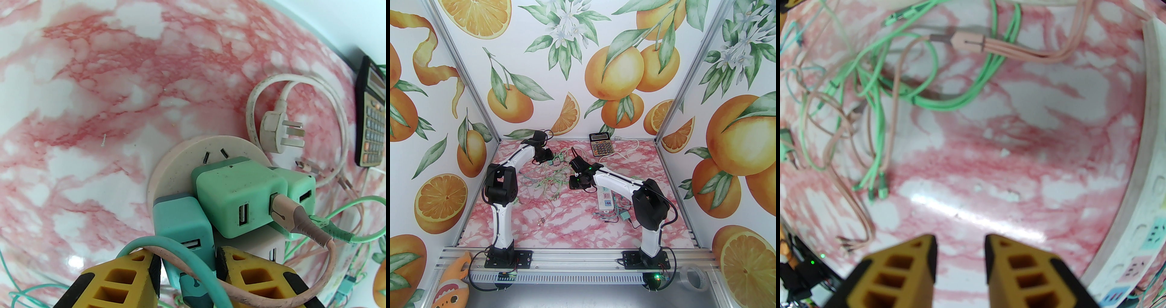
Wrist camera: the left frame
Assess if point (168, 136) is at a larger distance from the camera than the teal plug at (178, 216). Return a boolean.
true
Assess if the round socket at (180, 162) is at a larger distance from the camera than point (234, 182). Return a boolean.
true
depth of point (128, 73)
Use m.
0.141m
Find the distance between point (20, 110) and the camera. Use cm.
11.8cm
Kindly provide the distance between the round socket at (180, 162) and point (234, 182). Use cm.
4.0cm
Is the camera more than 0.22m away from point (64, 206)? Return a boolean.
false
